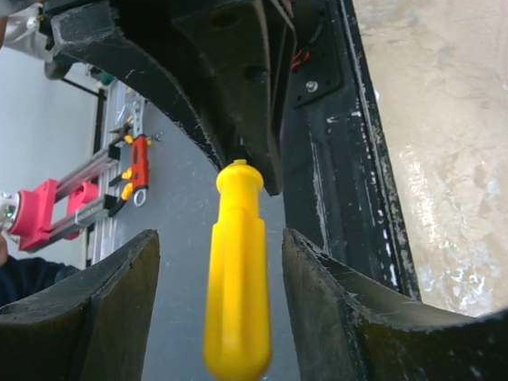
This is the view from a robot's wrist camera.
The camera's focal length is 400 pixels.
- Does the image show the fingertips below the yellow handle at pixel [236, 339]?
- no
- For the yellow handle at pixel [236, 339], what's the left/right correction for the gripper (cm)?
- right: 0.5 cm
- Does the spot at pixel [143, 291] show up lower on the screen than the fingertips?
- yes
